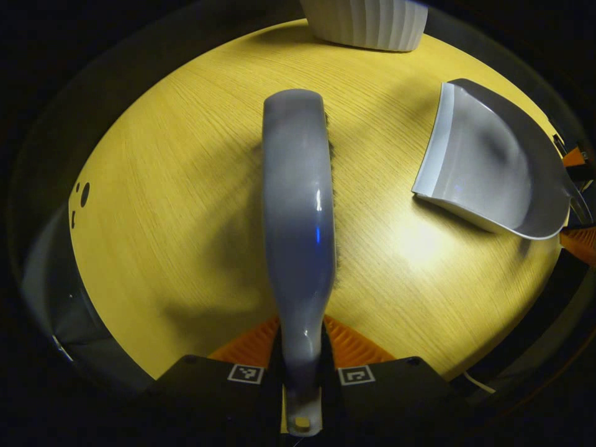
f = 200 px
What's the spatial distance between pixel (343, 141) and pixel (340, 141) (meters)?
0.003 m
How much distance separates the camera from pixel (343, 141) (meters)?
0.149 m
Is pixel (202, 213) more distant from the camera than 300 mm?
No
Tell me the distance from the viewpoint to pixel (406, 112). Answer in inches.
5.7 in
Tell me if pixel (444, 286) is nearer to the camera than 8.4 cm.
No
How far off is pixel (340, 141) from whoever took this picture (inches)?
5.9 in
